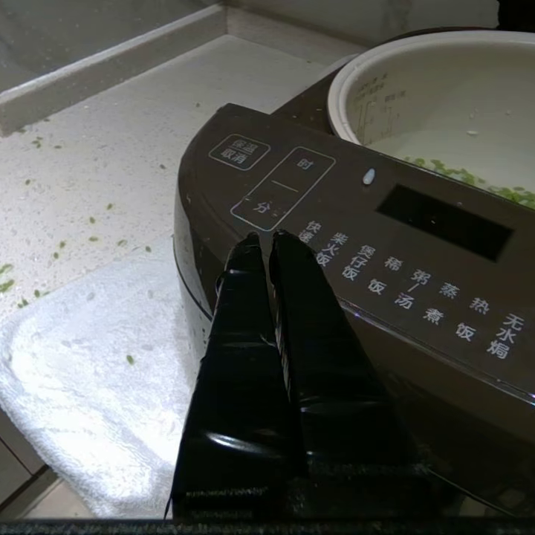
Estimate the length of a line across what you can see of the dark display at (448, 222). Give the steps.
Actual size ≈ 4.3 cm
Edge pixels: (385, 196), (505, 246)
Size in the image = √((505 − 385)² + (246 − 196)²) = 130 px
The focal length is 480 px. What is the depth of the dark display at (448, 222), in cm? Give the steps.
Depth = focal length × actual size ÷ size in the image = 480 × 4.3 ÷ 130 = 15.9 cm
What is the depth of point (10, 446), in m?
0.93
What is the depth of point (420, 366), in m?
0.14
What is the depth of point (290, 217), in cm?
17.2
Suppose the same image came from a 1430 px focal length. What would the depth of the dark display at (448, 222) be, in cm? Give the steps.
Depth = focal length × actual size ÷ size in the image = 1430 × 4.3 ÷ 130 = 47.3 cm
